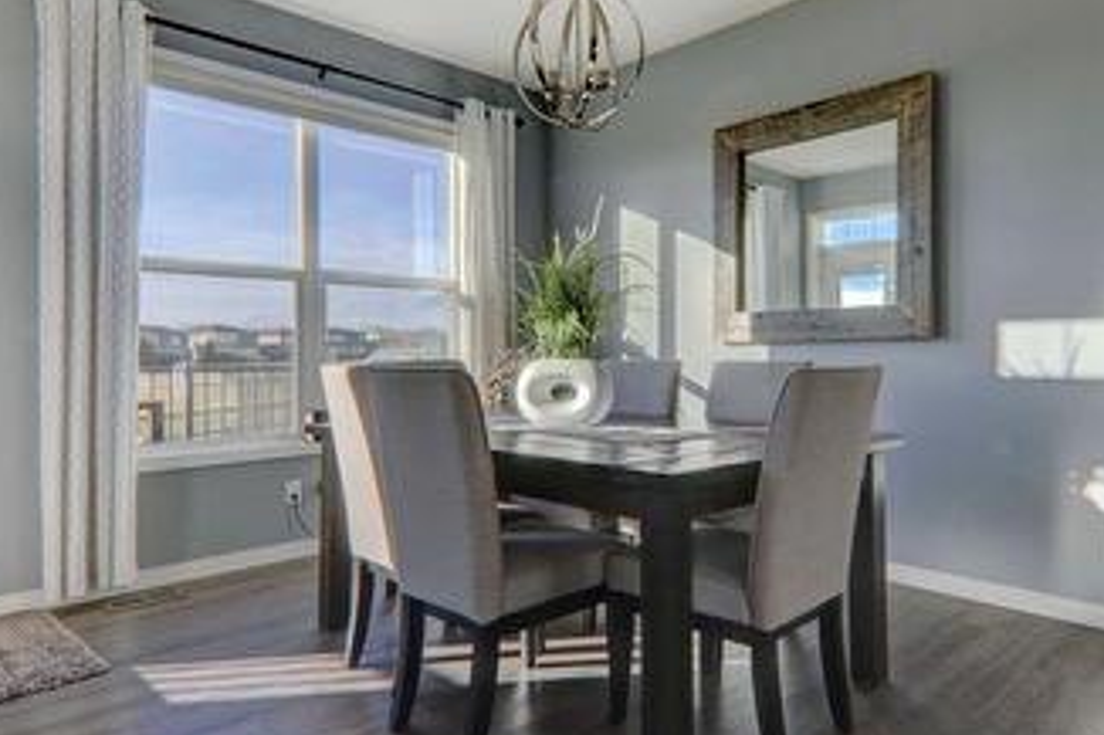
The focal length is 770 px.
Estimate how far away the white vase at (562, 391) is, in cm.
247.3
